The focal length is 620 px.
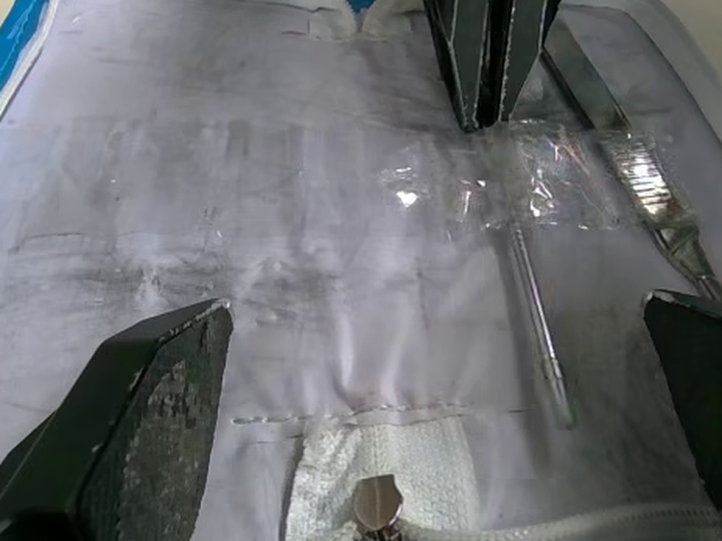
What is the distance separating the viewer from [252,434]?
0.300ft

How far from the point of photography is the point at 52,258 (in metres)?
0.11

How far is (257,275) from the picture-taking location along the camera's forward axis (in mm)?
109

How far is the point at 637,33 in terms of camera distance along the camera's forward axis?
0.520ft

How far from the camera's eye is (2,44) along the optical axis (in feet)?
0.52

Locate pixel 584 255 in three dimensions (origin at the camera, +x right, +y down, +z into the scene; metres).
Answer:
(0.040, -0.003, 0.109)

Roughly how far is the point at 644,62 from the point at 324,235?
0.318 ft

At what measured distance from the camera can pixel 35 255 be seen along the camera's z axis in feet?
0.36

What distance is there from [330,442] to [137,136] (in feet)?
0.26

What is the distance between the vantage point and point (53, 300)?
0.341 feet

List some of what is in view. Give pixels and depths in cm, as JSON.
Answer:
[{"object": "thin probe", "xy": [537, 325], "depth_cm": 10.1}]

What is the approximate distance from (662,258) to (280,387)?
7.2 centimetres

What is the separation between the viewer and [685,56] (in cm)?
15.1

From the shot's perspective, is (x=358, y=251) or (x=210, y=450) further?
(x=358, y=251)

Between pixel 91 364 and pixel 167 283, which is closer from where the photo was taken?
pixel 91 364

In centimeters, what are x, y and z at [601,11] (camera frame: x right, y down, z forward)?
(6.7, -7.2, 16.6)

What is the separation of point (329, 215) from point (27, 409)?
0.06 meters
